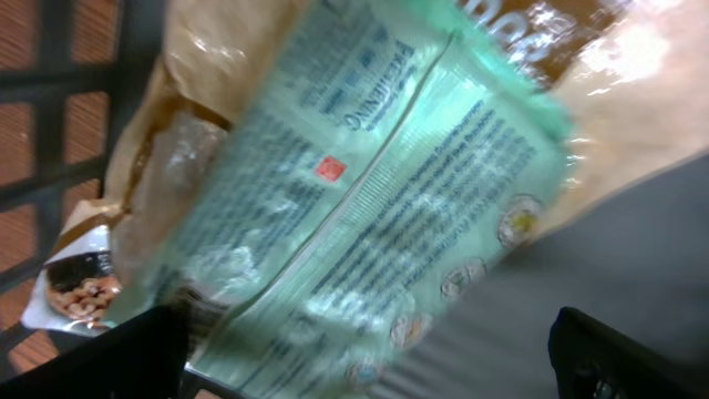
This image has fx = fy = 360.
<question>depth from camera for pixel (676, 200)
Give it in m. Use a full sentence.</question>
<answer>Seen from the camera, pixel (676, 200) lies at a depth of 0.112 m.</answer>
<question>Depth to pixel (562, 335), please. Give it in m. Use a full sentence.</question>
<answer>The camera is separated from pixel (562, 335) by 0.089 m.</answer>
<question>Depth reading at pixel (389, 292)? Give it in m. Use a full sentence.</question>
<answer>Measured from the camera, pixel (389, 292) is 0.092 m away.</answer>
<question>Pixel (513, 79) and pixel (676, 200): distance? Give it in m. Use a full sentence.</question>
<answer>Pixel (676, 200) lies at a distance from pixel (513, 79) of about 0.079 m.</answer>
